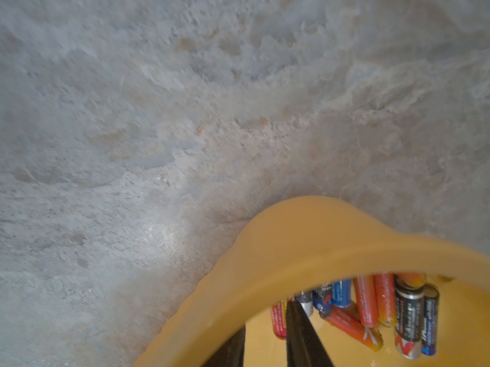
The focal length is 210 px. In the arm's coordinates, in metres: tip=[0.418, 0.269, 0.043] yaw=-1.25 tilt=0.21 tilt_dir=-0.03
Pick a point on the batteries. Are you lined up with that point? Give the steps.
Batteries: pixel (383, 310)
Spot straight below the gripper: (263, 273)
Error right in the image ≈ 0.063 m
Error up in the image ≈ -0.013 m
Image right, in the arm's axes = (cos(yaw), sin(yaw)) = (cos(-1.25), sin(-1.25)) = (0.315, -0.949)
Image up, in the arm's axes = (-sin(yaw), cos(yaw)) = (0.949, 0.315)
Move = error right * image right + error up * image up = 0.063 * (0.315, -0.949) + (-0.013) * (0.949, 0.315) = (0.008, -0.064) m
Target = tip + move = (0.418, 0.269) + (0.008, -0.064) = (0.426, 0.205) m
Distance to move = sqrt(0.008^2 + (-0.064)^2) = 0.064 m
Lined up (within 0.02 m)? 0.064 >= 0.02, so no
